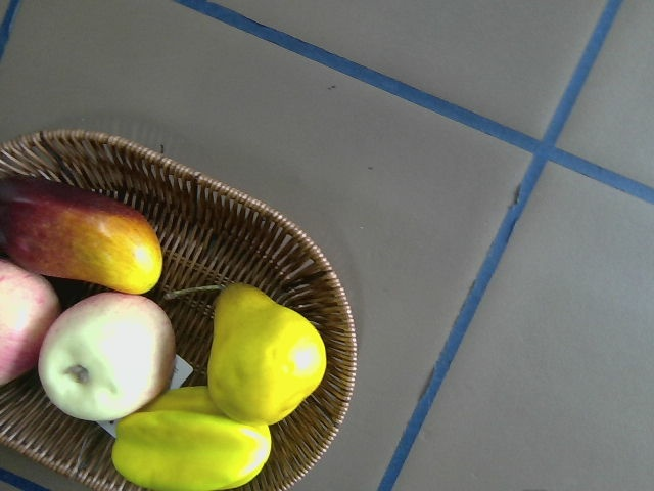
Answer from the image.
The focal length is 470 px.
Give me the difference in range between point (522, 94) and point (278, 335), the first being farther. 1.9 inches
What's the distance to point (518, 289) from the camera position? 13.7 inches
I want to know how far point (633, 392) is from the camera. 13.8 inches
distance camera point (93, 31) 13.7 inches
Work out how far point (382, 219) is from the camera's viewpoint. 13.7 inches
